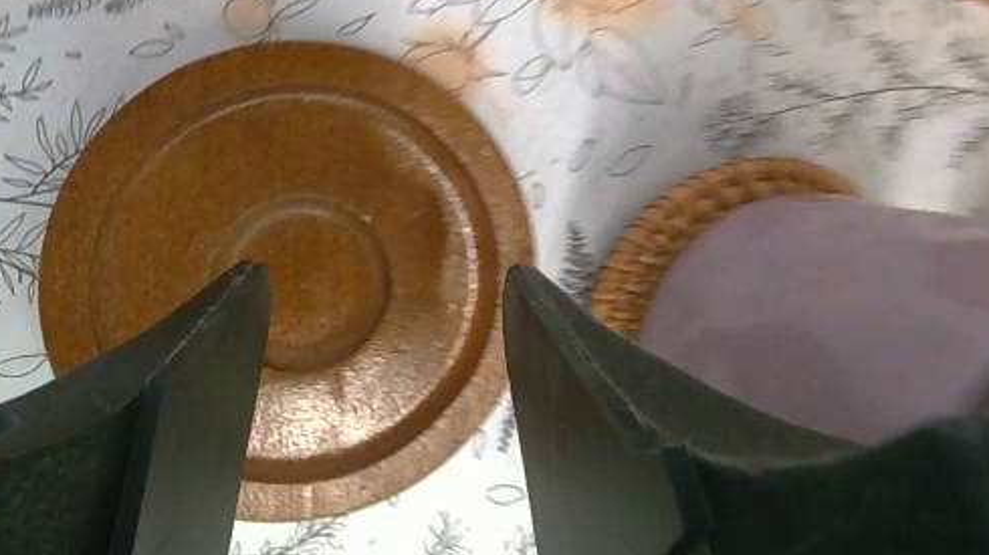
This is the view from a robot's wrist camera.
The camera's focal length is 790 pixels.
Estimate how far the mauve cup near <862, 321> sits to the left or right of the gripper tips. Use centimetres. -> Right by 8.2 centimetres
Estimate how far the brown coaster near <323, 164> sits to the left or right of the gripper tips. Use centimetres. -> Left by 1.4 centimetres
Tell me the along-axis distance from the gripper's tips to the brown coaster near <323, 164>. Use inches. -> 1.3 inches
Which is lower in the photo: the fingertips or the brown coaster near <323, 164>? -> The fingertips
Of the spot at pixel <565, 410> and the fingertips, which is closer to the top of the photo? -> The fingertips
